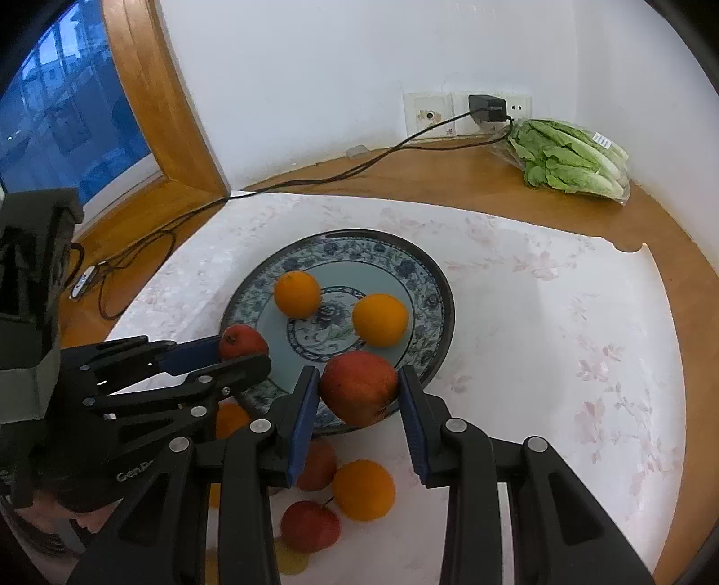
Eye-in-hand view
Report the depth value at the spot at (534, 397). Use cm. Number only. 14.2
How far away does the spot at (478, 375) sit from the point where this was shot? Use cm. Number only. 16.2
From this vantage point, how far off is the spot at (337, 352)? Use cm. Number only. 18.7
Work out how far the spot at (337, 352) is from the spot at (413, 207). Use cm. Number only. 19.1
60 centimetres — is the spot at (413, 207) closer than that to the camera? Yes.
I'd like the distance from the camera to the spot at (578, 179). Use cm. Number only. 25.5
